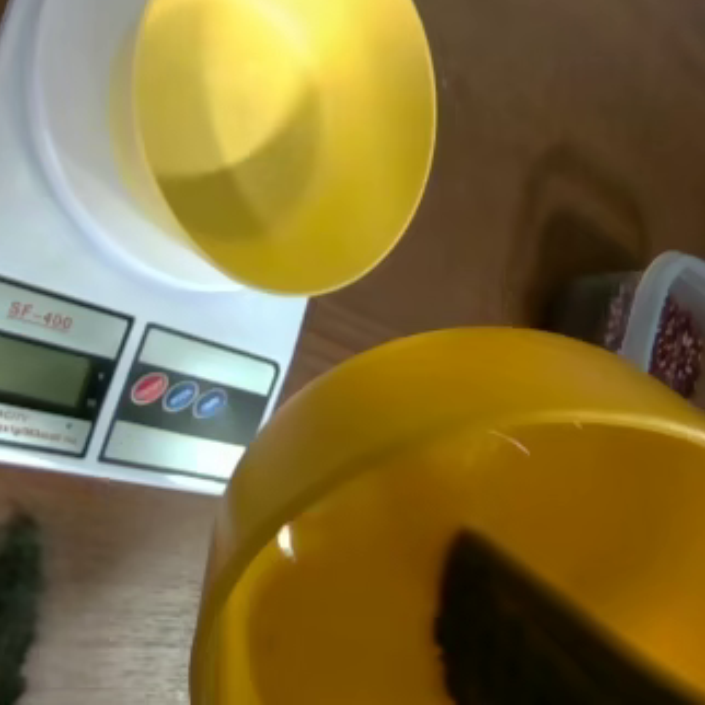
Q1. As a diptych made by cutting this image in two, which panel shows the part of the white scale near (90, 357), left or right?
A1. Left.

Q2. Suppose the planner flips the frame vertically. Which side, right or left, holds the red button near (149, 386)?
A2. Left.

Q3. If the white scale near (90, 357) were dragged vertically to the bottom of the photo, would the bottom-right quarter contain it?
A3. No.

